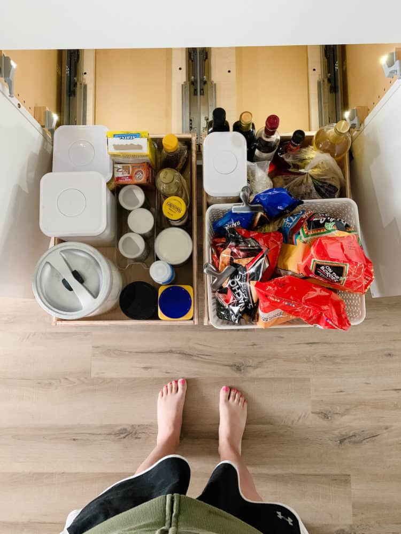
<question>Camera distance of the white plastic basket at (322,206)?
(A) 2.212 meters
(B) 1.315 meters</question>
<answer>B</answer>
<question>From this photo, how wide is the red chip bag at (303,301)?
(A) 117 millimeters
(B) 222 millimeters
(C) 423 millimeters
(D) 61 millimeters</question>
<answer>B</answer>
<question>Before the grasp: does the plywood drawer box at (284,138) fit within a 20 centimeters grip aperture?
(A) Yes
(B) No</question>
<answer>B</answer>
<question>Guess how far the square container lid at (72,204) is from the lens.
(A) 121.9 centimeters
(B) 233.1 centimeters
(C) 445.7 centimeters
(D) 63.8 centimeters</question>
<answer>A</answer>
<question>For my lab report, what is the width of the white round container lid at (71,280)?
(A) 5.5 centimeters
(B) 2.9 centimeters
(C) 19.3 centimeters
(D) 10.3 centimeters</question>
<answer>C</answer>
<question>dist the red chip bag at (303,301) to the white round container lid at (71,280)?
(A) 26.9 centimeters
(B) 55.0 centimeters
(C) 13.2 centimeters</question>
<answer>B</answer>
